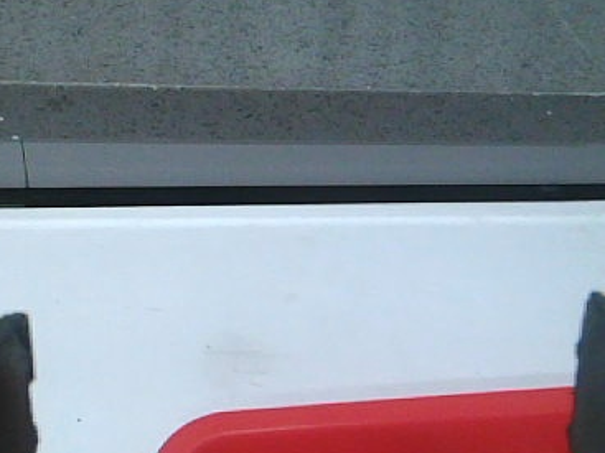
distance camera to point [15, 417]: 0.10 m.
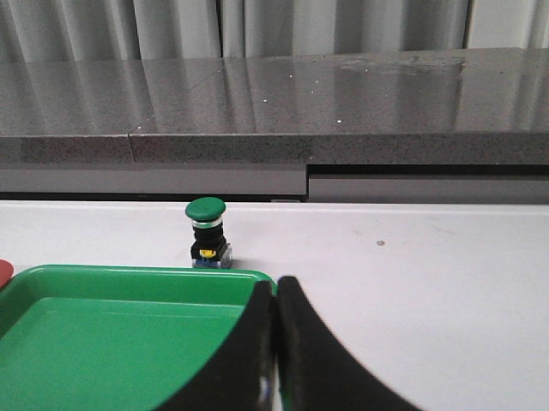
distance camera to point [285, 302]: 0.10 m.
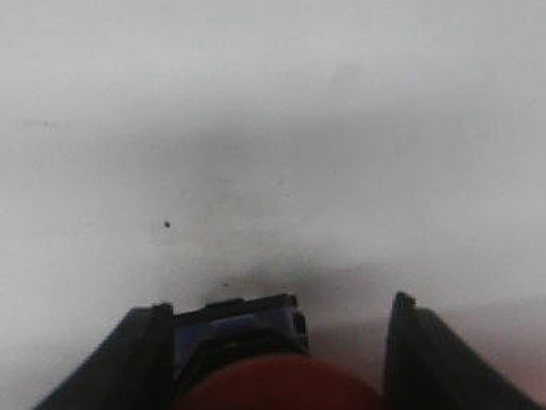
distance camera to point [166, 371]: 0.12 m.
